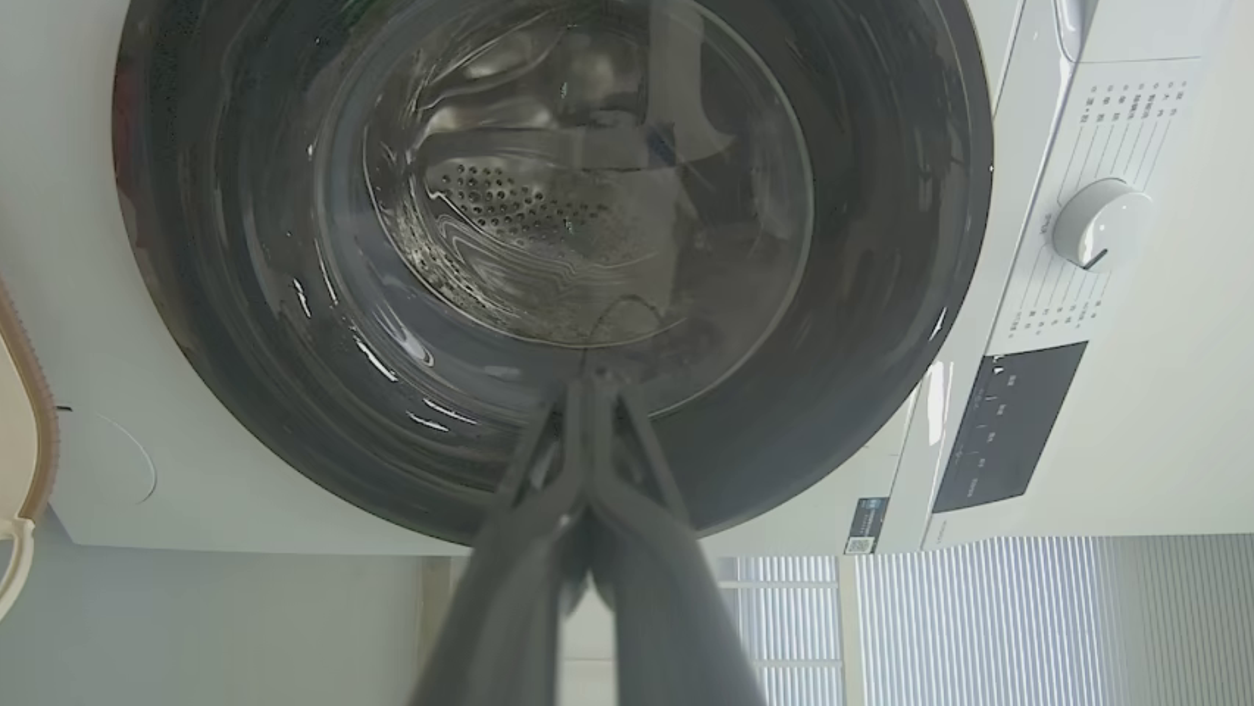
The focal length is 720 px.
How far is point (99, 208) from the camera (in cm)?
45.1
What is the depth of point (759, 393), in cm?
48.6
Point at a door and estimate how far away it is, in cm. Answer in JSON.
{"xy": [255, 321], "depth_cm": 45.3}
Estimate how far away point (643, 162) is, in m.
0.464
